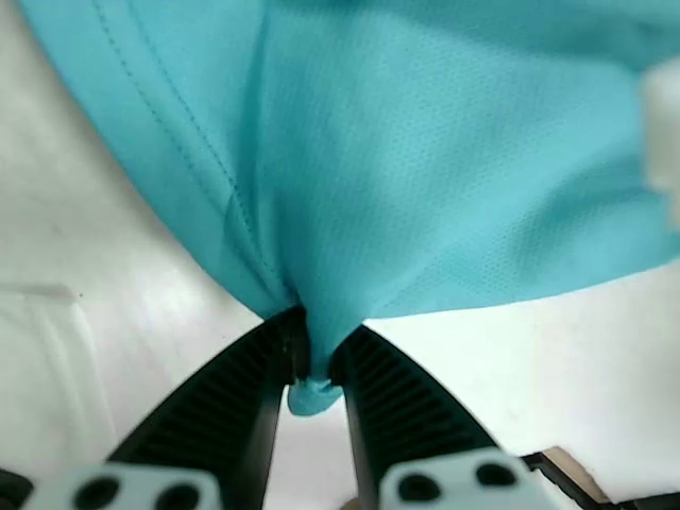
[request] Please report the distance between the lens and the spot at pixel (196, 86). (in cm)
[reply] Approximately 11.7cm.
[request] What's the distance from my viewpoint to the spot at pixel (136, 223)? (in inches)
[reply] Looks like 5.4in.
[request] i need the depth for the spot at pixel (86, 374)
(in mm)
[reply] It's roughly 163mm from the lens.
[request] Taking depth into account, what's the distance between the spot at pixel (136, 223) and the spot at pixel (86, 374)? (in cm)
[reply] I get 6.2cm.
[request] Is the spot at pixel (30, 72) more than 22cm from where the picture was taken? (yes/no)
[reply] No
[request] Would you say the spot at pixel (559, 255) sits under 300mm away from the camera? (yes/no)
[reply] Yes
